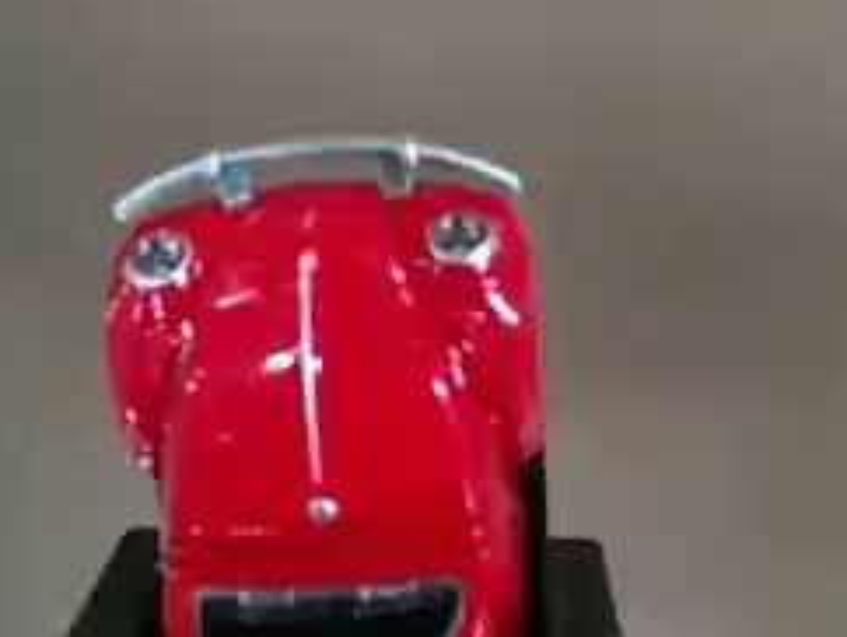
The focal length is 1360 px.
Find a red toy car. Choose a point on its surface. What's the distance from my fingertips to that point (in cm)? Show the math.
Where the fingertips would meet: pixel (368, 603), depth ≈ 15.6 cm
Red toy car: pixel (320, 309), depth ≈ 14.0 cm
Ahead = object depth - fingertip depth = 14.0 - 15.6 = -1.6 cm
Right of the fingertips ≈ -0.4 cm
Down from the fingertips ≈ -3.6 cm
Straight-line distance = √(ahead² + right² + down²) = √((-1.6)² + (-0.4)² + (-3.6)²) = 4.0 cm
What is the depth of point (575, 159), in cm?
42.0
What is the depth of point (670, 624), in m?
0.481
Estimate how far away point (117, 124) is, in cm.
41.5
